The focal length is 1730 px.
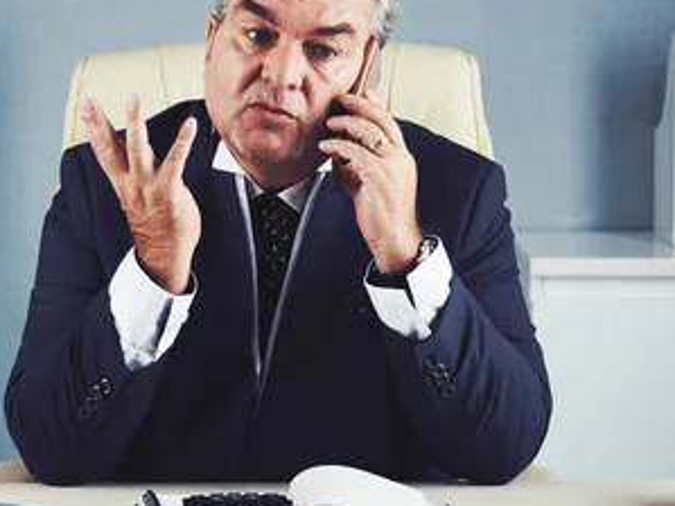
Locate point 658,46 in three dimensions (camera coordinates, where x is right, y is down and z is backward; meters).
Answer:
(0.63, -0.41, -3.44)

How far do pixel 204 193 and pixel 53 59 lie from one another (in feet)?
4.78

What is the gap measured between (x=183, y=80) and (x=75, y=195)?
0.36 metres

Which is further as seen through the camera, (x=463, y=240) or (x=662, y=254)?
(x=662, y=254)

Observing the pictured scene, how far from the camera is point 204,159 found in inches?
79.8

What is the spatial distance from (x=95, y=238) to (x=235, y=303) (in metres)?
0.18

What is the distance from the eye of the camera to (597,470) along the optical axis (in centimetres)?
303

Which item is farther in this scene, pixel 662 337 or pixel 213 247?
pixel 662 337

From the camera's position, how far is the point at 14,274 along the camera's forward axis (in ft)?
11.2

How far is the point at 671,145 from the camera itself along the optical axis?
3.20 meters

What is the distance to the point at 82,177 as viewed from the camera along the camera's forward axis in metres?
2.04

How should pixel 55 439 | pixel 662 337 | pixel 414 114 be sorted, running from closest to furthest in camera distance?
pixel 55 439
pixel 414 114
pixel 662 337

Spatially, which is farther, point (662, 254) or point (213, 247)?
point (662, 254)

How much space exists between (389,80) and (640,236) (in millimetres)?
1200

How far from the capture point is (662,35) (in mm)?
3436

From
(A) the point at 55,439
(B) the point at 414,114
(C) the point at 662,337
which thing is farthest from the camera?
(C) the point at 662,337

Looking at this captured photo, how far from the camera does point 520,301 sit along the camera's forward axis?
2.02m

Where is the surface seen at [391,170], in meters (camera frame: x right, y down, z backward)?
(0.05, -0.08, -1.75)

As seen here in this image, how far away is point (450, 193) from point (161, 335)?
1.55ft

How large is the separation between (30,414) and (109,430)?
0.09 meters

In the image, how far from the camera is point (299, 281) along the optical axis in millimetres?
1987

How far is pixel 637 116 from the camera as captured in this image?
345 cm

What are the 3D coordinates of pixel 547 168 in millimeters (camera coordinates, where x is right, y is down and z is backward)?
(416, -168, -3455)
